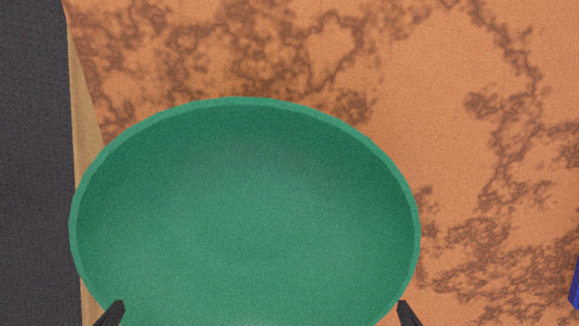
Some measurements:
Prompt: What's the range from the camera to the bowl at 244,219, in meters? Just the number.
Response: 0.197

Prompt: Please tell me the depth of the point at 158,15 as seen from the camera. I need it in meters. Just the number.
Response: 0.150

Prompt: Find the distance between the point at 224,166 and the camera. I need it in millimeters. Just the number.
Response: 181

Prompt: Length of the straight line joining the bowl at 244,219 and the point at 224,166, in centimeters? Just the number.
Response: 3.5

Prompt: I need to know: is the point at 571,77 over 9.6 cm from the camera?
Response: Yes.

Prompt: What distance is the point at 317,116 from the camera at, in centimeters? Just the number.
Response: 13.2

